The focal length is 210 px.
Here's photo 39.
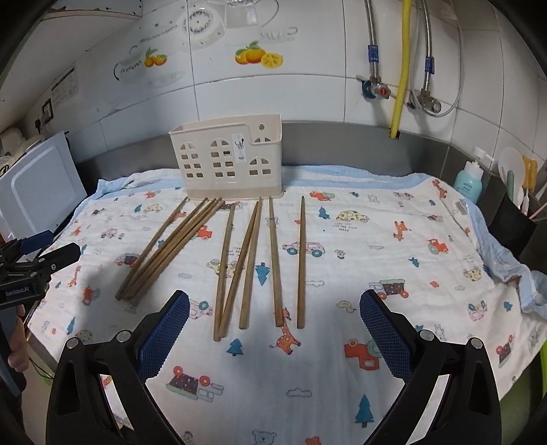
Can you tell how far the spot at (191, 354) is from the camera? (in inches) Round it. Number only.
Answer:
7
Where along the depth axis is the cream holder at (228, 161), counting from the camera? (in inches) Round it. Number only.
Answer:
13
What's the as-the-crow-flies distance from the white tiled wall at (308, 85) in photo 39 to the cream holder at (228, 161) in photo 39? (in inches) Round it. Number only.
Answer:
10
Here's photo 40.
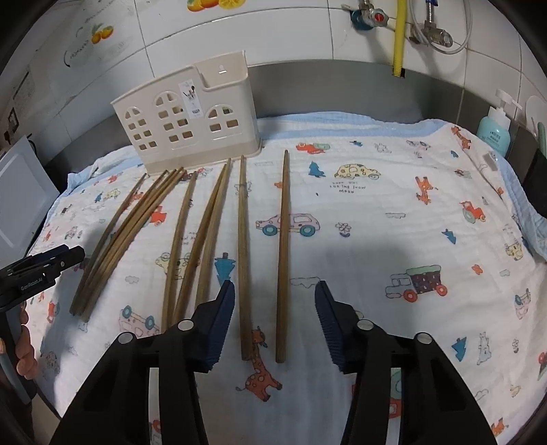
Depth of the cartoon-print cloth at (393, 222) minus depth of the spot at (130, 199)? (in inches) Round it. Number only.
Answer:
-3
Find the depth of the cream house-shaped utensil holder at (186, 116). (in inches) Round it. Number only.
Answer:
8
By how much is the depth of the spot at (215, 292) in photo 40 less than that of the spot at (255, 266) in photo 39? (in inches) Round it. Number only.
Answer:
4
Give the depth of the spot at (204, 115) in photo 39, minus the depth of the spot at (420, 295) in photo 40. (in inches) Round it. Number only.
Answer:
11
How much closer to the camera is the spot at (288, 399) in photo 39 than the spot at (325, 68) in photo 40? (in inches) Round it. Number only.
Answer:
5
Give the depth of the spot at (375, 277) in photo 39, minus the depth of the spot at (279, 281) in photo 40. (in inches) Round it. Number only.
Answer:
3
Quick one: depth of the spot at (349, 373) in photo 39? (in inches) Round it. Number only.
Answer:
6
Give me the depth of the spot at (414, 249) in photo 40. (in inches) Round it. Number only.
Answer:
6
